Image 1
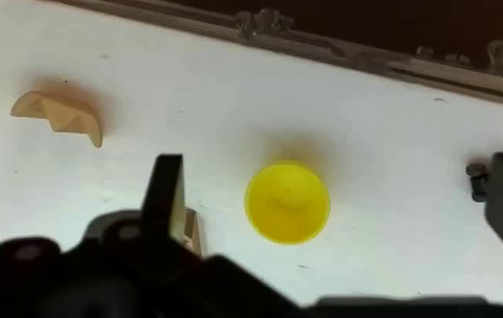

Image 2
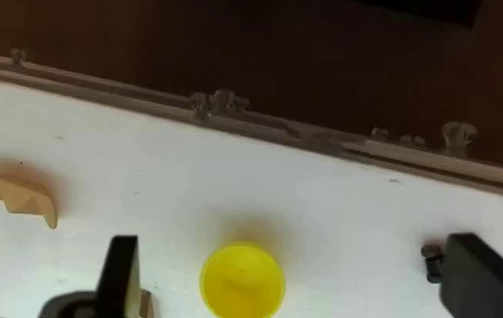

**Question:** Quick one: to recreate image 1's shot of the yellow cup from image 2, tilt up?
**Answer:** no

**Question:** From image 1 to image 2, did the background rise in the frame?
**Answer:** no

